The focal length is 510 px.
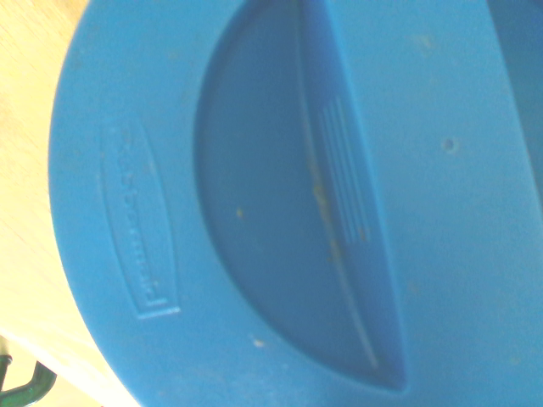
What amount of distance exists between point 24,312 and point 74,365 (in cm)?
7.5

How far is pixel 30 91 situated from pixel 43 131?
0.089 feet

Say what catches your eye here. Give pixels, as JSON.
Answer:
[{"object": "blue lid", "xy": [297, 203]}]

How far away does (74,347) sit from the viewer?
445 mm

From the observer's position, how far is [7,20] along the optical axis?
0.281 meters

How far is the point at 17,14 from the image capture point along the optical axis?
0.921 feet

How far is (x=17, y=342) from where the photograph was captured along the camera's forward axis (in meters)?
0.431

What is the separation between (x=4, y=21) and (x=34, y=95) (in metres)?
0.044

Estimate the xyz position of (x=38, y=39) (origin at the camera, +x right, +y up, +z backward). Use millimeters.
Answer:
(-130, 93, -290)

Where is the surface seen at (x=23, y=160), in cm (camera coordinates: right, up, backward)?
(-16.0, 2.8, -33.4)

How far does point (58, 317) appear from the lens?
423 mm

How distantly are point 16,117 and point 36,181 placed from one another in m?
0.048

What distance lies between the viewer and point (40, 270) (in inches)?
15.44

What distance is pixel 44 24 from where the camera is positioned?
0.286 metres

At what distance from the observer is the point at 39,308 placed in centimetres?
41.4
